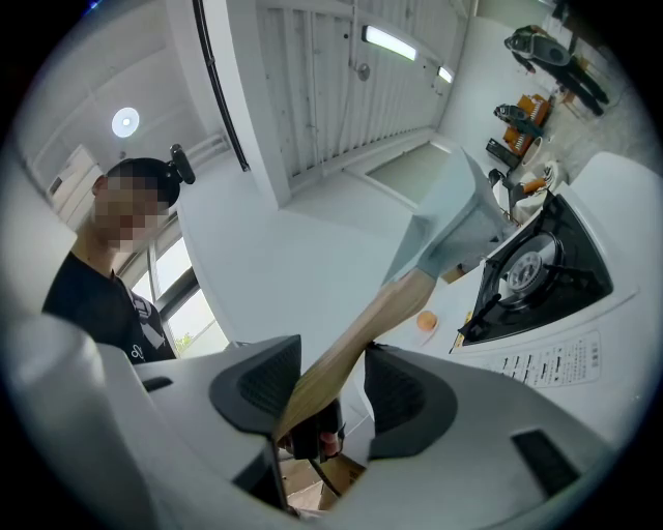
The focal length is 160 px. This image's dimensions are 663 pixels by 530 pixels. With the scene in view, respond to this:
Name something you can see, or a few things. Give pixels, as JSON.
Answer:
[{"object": "pan", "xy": [456, 224]}, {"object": "bare burner", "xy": [534, 268]}, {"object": "handle", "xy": [356, 348]}]

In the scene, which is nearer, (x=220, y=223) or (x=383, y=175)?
(x=220, y=223)

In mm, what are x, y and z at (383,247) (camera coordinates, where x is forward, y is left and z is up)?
(1459, -499, 133)

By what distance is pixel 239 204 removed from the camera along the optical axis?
1.78 m

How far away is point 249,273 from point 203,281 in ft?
1.71

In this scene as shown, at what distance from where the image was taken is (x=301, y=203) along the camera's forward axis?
1.76 metres

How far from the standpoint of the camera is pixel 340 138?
1.92m

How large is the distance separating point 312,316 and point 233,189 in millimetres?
2121

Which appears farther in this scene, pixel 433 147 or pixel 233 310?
pixel 433 147

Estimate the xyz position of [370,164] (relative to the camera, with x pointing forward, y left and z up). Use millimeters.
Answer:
(2452, -675, 1726)

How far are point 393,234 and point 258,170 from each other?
155.9 cm

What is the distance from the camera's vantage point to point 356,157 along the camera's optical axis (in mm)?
2173

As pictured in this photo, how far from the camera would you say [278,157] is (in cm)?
126.8

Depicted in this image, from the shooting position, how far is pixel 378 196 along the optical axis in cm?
183.5

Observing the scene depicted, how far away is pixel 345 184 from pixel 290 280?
1.44 metres

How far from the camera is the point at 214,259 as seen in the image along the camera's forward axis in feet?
4.59

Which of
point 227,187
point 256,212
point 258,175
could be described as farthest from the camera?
point 227,187

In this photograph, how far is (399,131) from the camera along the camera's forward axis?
2783 mm
